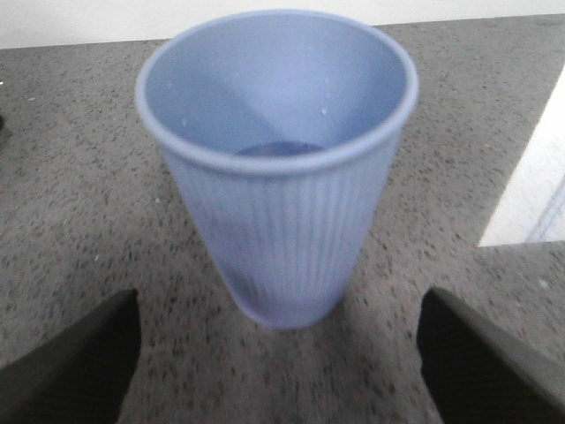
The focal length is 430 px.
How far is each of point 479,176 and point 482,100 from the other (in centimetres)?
7.9

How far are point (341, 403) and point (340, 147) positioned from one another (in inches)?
4.32

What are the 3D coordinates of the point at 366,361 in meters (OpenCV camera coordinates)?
(0.035, 0.065, 0.178)

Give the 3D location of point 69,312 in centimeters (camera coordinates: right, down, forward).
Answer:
(-9.5, 5.0, 19.8)

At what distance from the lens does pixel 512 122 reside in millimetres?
284

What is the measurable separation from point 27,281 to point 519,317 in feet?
0.739

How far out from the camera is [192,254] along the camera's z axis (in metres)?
0.217

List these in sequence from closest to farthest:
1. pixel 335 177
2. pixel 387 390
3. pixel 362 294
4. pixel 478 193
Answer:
1. pixel 335 177
2. pixel 387 390
3. pixel 362 294
4. pixel 478 193

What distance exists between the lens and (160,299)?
0.201m

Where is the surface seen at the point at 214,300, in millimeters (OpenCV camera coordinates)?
(-30, 45, 199)

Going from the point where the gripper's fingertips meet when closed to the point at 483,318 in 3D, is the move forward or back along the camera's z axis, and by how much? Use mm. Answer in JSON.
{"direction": "back", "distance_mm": 20}

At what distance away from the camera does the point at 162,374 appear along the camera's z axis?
17.7 cm

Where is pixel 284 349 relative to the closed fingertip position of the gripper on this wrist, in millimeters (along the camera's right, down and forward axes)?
(-1, 30, 66)

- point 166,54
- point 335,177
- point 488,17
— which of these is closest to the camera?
point 335,177

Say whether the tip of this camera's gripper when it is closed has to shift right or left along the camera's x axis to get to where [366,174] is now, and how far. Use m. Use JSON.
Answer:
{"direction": "right", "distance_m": 0.020}

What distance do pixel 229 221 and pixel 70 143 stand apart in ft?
0.663

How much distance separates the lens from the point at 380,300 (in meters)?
0.197

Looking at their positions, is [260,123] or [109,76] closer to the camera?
[260,123]

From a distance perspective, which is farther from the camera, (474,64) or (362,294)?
(474,64)

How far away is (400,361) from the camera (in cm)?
17.8

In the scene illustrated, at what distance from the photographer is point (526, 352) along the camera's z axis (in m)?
0.082

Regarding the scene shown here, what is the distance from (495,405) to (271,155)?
0.126 meters

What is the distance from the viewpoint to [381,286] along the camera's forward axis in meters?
0.202

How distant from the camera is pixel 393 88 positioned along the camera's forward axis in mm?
132

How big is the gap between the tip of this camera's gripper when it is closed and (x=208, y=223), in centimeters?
3.8

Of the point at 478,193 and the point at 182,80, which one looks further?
the point at 478,193

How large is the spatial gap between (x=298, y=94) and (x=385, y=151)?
0.066m
